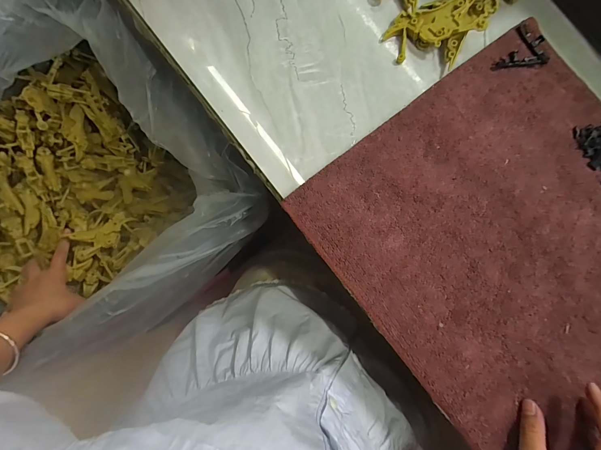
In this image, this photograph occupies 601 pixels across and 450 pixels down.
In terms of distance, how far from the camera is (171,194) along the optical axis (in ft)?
1.895

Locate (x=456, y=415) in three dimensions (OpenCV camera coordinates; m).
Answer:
(0.141, 0.172, 0.287)

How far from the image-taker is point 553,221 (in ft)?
1.042

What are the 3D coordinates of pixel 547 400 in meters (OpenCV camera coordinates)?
(0.227, 0.162, 0.292)

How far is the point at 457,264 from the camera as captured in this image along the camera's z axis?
306 millimetres

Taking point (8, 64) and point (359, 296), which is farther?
point (8, 64)

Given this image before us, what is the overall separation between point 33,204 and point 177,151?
30.2 centimetres

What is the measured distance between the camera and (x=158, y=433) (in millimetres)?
174

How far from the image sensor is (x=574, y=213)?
1.058 feet

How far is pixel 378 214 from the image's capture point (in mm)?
307

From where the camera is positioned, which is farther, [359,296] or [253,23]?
[253,23]

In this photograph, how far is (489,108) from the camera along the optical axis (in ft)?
1.078

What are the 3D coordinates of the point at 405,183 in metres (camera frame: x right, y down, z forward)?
(0.104, -0.041, 0.314)

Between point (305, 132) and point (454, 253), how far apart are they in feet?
0.620

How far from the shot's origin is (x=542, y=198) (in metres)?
0.321

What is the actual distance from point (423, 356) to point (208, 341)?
256 millimetres

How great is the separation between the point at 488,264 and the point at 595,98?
0.710 ft

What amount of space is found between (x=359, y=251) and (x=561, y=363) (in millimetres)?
216

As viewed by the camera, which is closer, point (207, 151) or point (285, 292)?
point (207, 151)

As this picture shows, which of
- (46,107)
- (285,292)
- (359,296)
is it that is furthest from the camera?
(46,107)

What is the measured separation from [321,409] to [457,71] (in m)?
0.368

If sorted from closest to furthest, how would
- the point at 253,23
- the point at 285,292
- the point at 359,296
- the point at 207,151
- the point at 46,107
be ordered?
the point at 359,296 → the point at 253,23 → the point at 207,151 → the point at 285,292 → the point at 46,107

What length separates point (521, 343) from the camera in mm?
299
